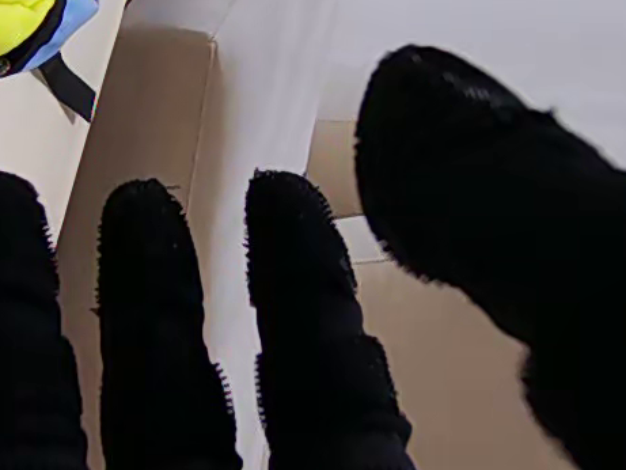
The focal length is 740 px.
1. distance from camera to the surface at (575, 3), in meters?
It's roughly 0.587 m from the lens.
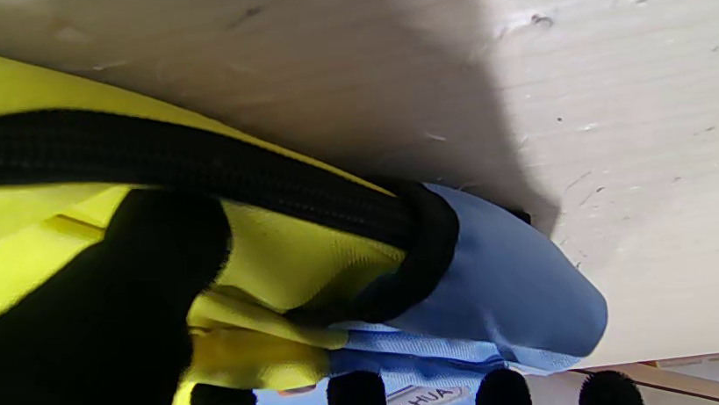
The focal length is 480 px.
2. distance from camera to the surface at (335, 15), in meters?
It's roughly 0.100 m from the lens.
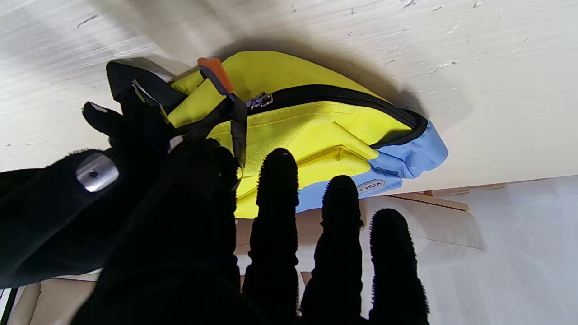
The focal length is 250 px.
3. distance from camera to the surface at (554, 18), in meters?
It's roughly 0.186 m from the lens.
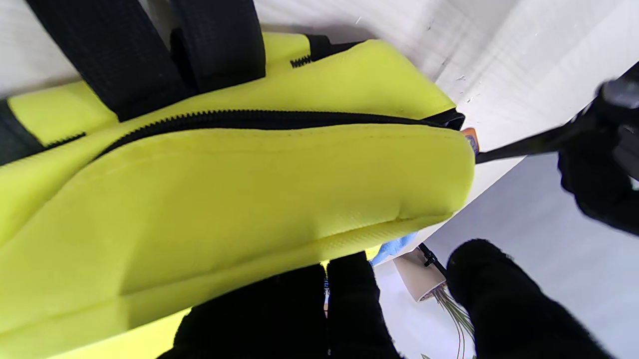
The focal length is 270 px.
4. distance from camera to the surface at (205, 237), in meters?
It's roughly 0.080 m from the lens.
